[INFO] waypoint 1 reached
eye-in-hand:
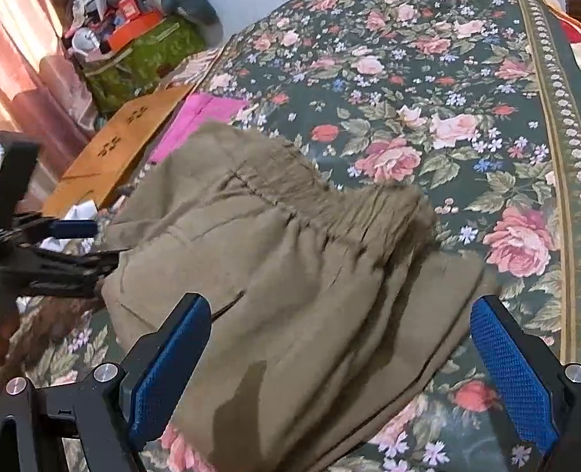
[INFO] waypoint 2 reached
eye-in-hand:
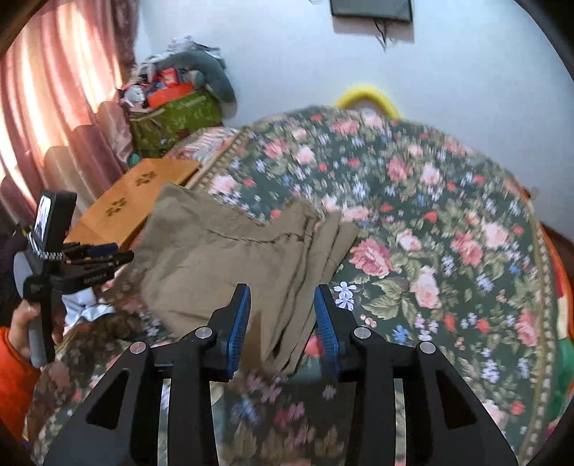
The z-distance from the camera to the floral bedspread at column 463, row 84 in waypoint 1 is thirty-seven centimetres.
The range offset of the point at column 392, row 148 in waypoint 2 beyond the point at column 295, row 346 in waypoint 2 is twenty-five centimetres.
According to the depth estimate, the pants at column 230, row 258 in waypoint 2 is twenty-four centimetres from the camera.
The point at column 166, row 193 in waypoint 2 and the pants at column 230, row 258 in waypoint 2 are twenty centimetres apart.
